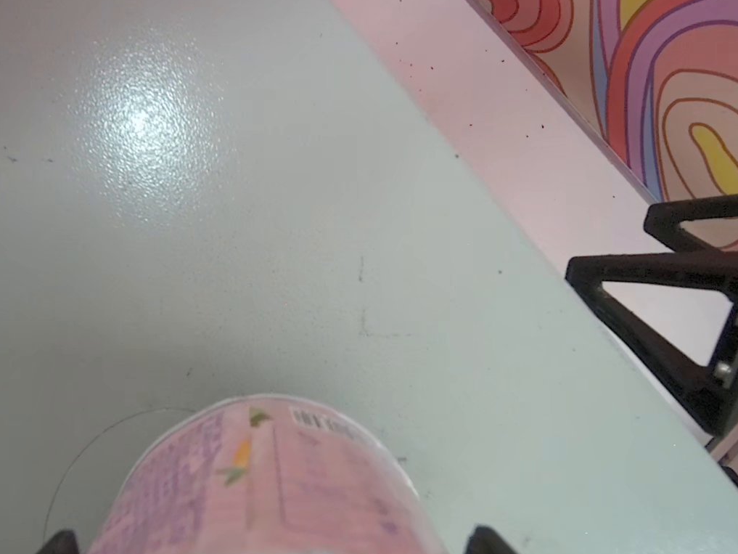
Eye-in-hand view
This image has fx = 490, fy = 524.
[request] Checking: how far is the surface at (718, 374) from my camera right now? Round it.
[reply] 21 centimetres
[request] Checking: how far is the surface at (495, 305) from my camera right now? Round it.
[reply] 16 centimetres
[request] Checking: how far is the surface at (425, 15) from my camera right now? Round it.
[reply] 67 centimetres
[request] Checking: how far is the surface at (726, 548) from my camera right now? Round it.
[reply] 16 centimetres
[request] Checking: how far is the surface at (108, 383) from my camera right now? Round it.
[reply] 12 centimetres
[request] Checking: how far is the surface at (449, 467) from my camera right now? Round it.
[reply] 14 centimetres
